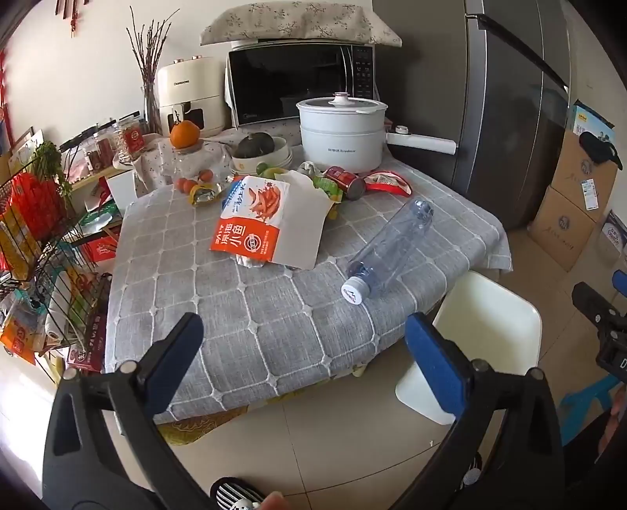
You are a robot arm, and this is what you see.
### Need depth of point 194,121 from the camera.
25.7 in

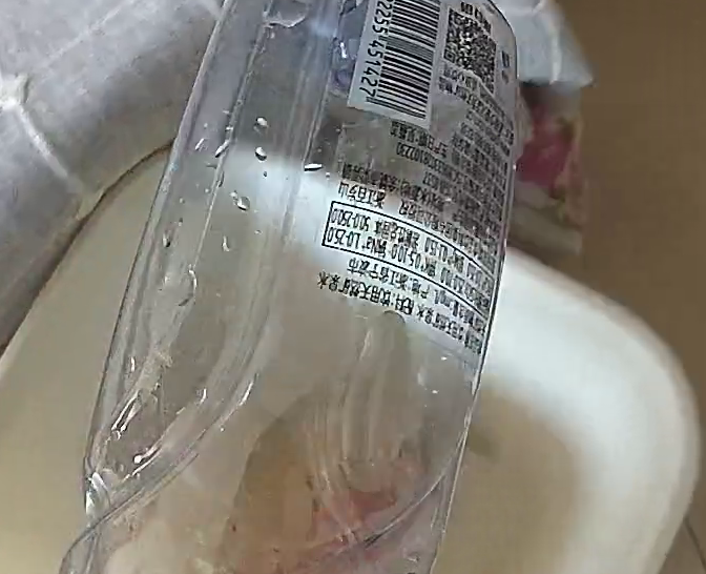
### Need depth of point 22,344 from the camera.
8.1 in

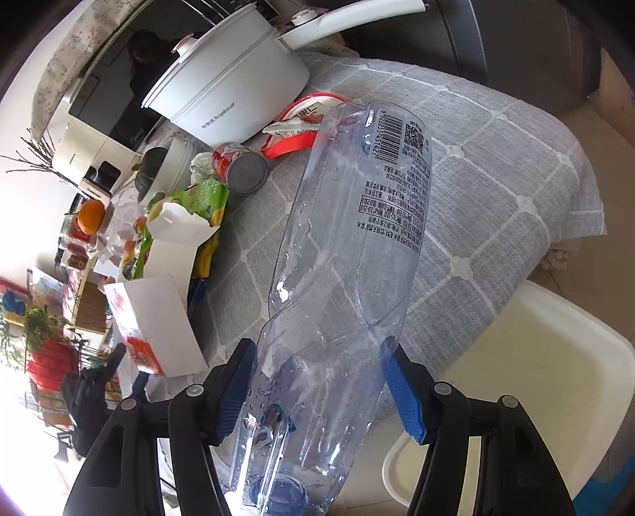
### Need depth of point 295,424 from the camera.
2.9 in

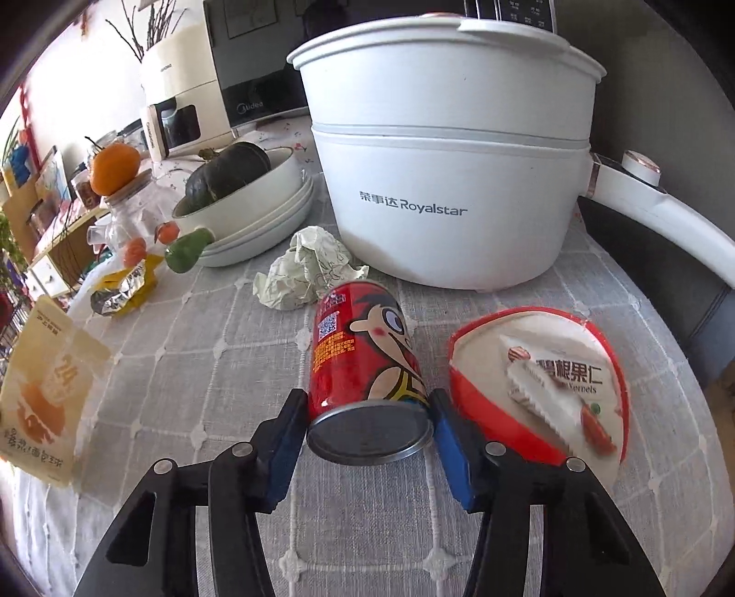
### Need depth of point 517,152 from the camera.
4.2 in

